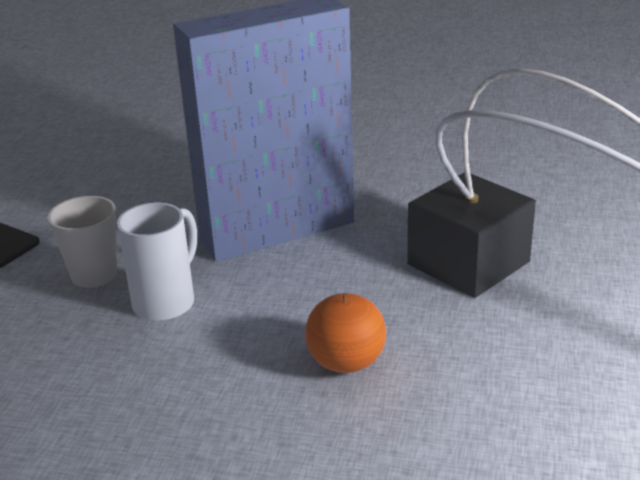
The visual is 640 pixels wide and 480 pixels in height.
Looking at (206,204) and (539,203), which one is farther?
(539,203)

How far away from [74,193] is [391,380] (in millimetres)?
578

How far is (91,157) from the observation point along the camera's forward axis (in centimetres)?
139.0

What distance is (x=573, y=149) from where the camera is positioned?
135.1 cm

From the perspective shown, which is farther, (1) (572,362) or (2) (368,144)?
(2) (368,144)

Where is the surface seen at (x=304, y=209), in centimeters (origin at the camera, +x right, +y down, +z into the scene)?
(-1.9, -3.7, 115.9)

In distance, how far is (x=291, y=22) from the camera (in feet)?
3.388

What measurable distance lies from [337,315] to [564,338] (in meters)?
0.250

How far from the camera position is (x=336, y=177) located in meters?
1.158

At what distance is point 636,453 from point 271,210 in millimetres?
503

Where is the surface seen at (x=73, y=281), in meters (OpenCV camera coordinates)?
(-0.289, 0.049, 1.109)

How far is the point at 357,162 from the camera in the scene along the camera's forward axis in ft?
4.408

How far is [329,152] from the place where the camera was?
1.136m

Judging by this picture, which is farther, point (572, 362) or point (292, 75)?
point (292, 75)

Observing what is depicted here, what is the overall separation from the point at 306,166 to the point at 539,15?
90.1cm

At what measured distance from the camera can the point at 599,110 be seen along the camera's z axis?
1458mm

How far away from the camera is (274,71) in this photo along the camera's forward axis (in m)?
1.052
